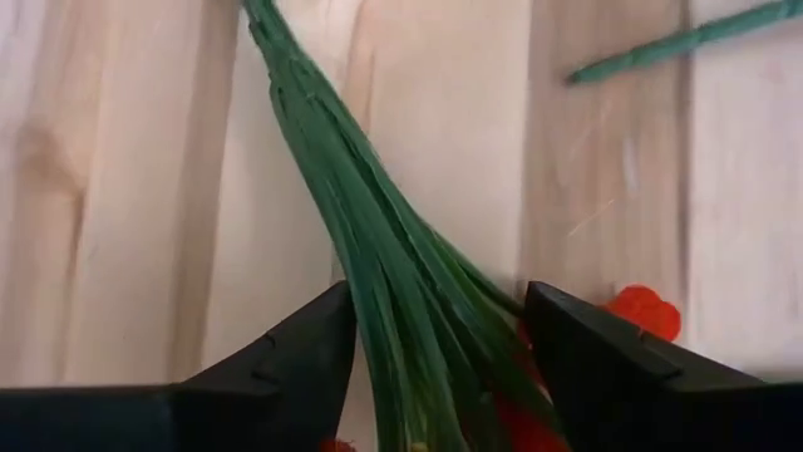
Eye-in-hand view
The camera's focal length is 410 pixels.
Fingertips to the green stem at pixel (704, 35), what's the distance? (in centimeters)

9.6cm

